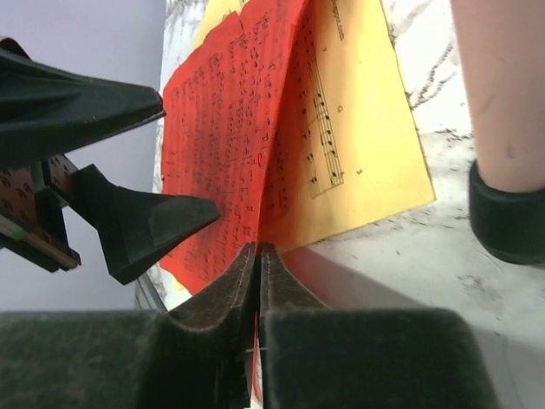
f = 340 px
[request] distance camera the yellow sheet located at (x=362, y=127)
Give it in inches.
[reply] 5.2 inches
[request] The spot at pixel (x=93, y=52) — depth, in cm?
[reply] 45.3 centimetres
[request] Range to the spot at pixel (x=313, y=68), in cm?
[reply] 15.9 centimetres
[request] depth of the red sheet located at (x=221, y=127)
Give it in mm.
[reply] 245 millimetres
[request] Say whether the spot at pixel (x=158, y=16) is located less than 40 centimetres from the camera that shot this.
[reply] No
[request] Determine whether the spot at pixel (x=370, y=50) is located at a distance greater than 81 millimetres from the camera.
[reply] Yes
